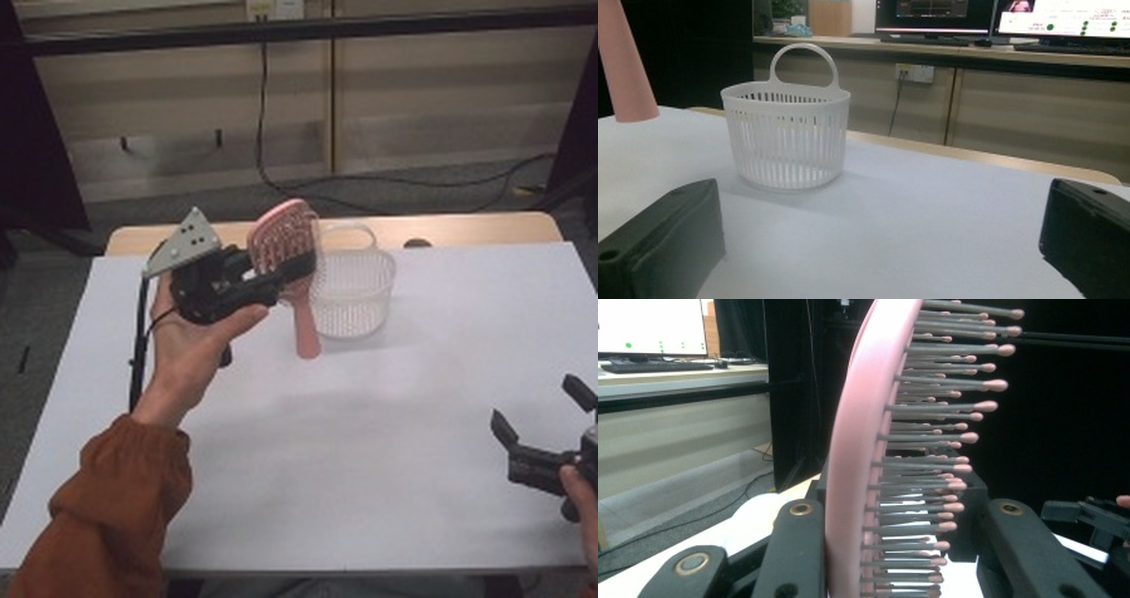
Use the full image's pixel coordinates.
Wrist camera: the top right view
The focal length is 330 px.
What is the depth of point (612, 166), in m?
0.392
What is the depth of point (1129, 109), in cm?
124.2
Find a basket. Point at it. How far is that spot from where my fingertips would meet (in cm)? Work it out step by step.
Where the fingertips would meet: at (877, 186), depth ≈ 11.2 cm
Basket: at (786, 138), depth ≈ 31.5 cm
Forward = object depth - fingertip depth = 31.5 - 11.2 = 20.3 cm
Right of the fingertips ≈ -7.1 cm
Down from the fingertips ≈ -3.4 cm
Straight-line distance = √(forward² + right² + down²) = √(20.3² + (-7.1)² + (-3.4)²) = 21.8 cm
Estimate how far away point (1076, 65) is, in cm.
97.7
